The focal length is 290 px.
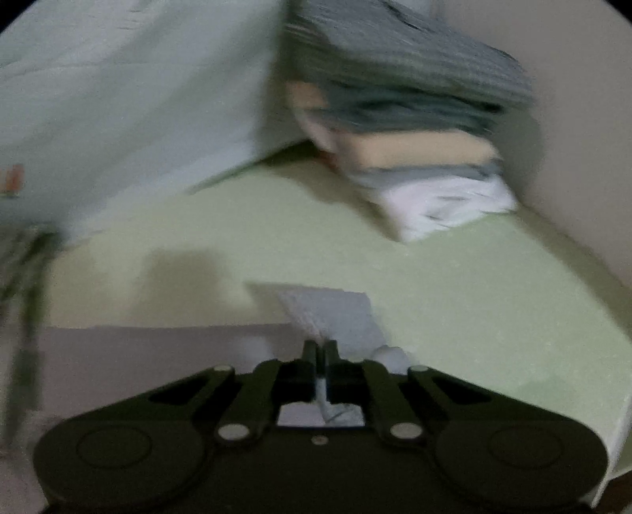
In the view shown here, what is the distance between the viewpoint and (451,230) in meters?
0.34

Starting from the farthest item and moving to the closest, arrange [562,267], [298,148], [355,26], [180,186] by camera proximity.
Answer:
[298,148]
[180,186]
[562,267]
[355,26]

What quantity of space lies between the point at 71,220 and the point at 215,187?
9.62 inches

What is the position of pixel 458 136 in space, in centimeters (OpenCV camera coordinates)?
(15.6, -15.6, 28.5)

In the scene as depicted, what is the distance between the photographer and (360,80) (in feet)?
0.71

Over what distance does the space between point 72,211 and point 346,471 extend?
0.48 m

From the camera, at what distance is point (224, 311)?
254mm

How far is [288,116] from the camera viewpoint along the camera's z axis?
16.98 inches

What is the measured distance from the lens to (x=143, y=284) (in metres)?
0.28

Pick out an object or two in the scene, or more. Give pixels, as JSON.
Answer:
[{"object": "sleeve", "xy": [328, 312]}]

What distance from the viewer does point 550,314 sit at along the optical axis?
244 millimetres

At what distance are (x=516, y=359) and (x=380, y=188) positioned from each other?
22.2 centimetres

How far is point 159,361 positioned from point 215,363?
5.2cm

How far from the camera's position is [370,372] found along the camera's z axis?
8.6cm

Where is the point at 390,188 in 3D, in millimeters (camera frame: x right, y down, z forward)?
(74, -92, 304)

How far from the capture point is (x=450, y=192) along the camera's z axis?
31.7cm

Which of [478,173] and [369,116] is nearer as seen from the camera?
[369,116]
